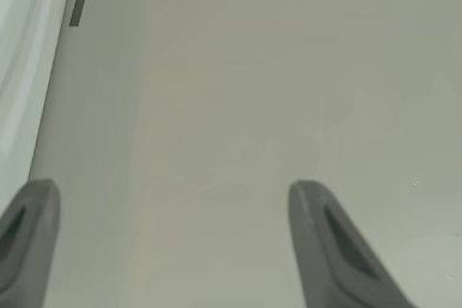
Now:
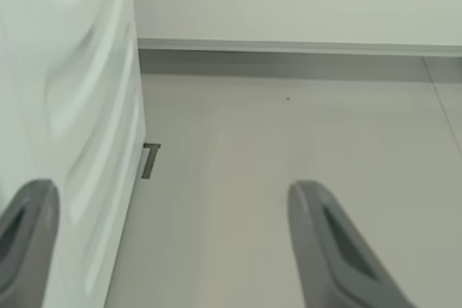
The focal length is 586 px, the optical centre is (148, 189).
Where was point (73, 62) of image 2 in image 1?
out of view
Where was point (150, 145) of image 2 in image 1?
out of view
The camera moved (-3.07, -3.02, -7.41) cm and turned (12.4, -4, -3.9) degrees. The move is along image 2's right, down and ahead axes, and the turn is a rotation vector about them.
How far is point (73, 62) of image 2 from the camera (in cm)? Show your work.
Same point in image 1: out of view, so can't triangulate
Depth: about 51.6 cm
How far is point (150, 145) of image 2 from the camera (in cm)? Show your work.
Same point in image 1: out of view, so can't triangulate
Depth: about 91.7 cm
